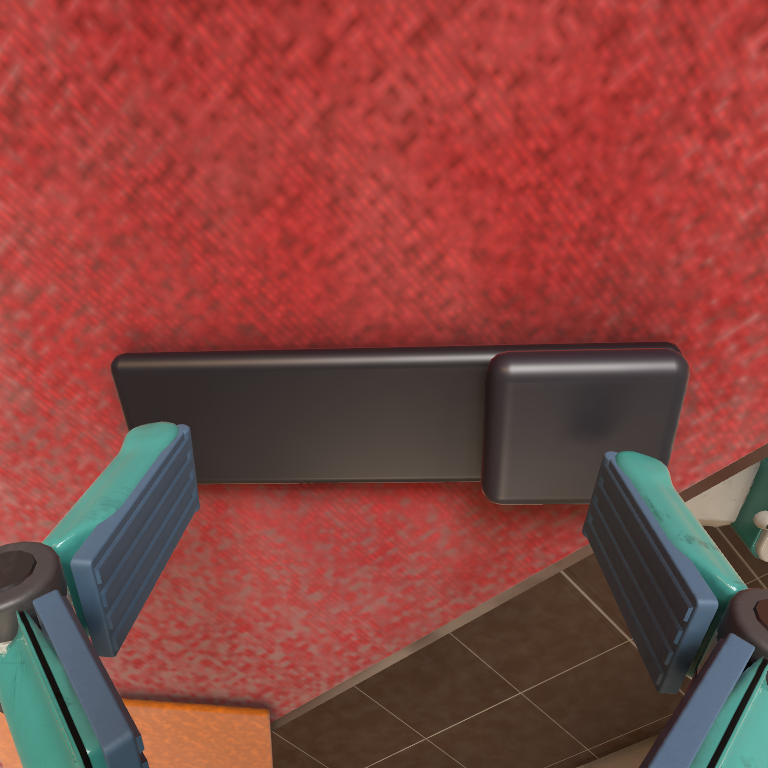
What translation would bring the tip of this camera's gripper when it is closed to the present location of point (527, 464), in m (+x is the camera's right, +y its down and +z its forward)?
(0.037, -0.001, 0.017)

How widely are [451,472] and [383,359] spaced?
4.2 centimetres

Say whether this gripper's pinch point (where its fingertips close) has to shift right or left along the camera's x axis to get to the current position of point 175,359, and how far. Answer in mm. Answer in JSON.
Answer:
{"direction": "left", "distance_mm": 61}

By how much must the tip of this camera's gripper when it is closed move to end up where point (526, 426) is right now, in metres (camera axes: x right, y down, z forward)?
(0.035, -0.012, 0.011)

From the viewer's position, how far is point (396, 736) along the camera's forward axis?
4.728 feet

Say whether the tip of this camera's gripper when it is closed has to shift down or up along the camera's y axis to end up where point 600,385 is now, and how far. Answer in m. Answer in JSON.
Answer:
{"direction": "up", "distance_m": 0.022}

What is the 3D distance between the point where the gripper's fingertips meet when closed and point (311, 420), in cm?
3.6

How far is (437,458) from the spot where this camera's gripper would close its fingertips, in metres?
0.03

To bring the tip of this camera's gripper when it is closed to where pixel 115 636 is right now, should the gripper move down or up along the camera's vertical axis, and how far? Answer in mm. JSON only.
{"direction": "down", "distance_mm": 23}

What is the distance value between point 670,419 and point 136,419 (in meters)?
0.15

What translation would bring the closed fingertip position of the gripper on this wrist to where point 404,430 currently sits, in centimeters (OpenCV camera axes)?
(0.4, -0.9, 2.5)

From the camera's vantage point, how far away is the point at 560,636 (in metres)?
1.25

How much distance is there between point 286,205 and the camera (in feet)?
0.46

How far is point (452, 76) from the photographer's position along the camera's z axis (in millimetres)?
126

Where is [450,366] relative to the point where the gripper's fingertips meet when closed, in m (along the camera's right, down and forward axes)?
(0.016, -0.028, 0.015)

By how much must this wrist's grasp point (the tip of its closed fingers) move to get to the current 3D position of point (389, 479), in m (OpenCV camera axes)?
(-0.001, 0.006, 0.033)

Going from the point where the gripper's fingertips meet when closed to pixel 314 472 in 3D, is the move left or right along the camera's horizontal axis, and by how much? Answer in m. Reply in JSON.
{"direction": "left", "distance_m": 0.024}

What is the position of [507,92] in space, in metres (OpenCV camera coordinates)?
(0.029, -0.068, 0.127)

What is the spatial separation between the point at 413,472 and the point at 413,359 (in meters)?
0.04

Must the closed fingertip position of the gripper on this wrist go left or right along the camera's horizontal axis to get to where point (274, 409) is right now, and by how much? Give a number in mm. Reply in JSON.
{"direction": "left", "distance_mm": 34}
